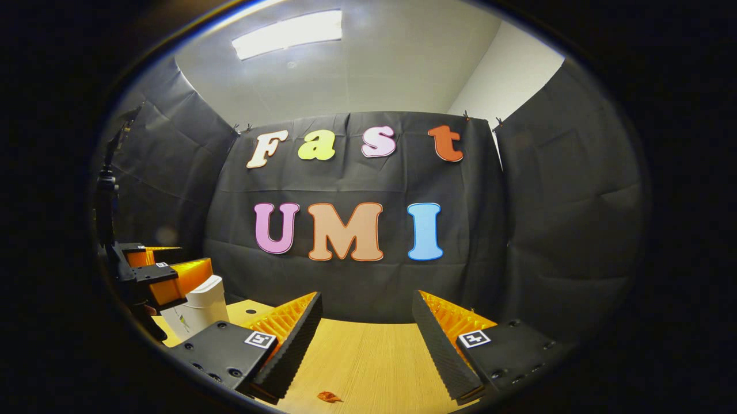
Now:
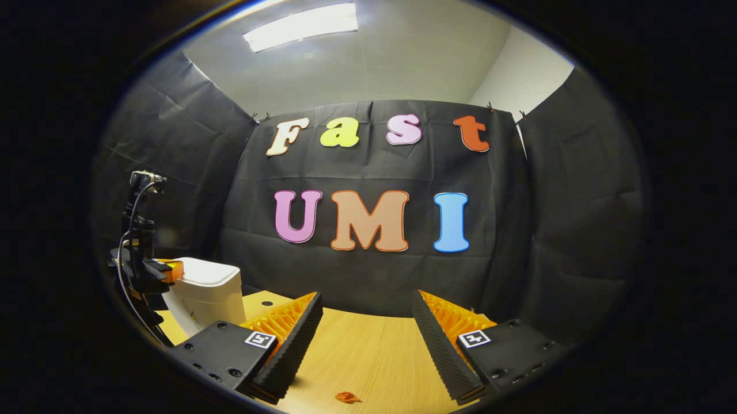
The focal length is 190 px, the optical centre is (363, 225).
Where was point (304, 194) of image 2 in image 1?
[282, 207]
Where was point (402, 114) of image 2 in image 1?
[377, 126]
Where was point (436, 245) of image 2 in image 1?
[411, 254]
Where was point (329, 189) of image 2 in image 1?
[306, 202]
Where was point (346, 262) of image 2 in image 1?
[324, 272]
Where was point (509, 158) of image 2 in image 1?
[483, 166]
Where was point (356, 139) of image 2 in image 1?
[332, 152]
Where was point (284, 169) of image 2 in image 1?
[264, 181]
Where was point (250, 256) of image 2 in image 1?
[232, 266]
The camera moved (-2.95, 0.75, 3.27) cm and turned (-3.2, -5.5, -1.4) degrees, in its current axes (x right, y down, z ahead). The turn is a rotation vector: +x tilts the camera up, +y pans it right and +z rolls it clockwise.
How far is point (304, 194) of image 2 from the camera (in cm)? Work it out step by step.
Same point in image 1: (282, 207)
Lens distortion: small
Corrected for the turn = (282, 207) rotated by (3.2, 5.5, 1.4) degrees = (303, 195)
Parallax in x = 303 − 304 = -1 px, too small to triangulate
Depth ≈ 95.6 cm
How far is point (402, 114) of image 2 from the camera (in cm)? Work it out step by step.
Same point in image 1: (377, 126)
Lens distortion: too large to triangulate
Depth ≈ 97.0 cm
